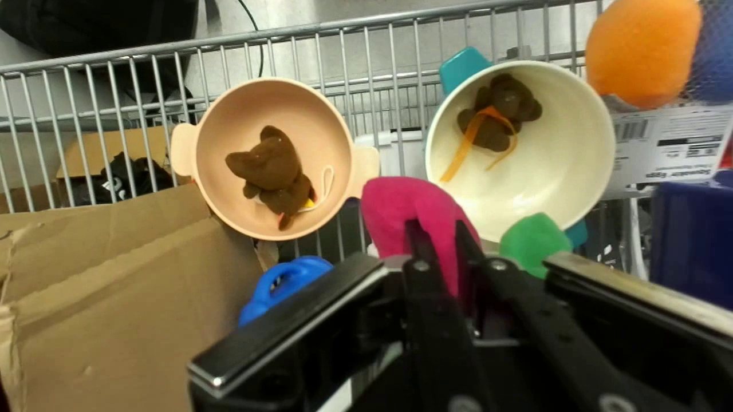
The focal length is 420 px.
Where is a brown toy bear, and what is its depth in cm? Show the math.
Location: (265, 165)
Edge pixels: (253, 148), (298, 209)
Size in the image = sqrt((298 - 253)**2 + (209 - 148)**2) = 76 px
True size ~ 5.8 cm
Distance from the camera = focal length * true size / size in the image = 420 * 5.8 / 76 = 32.1 cm
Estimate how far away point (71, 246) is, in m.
0.196
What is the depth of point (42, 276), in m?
0.181
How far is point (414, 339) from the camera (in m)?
0.089
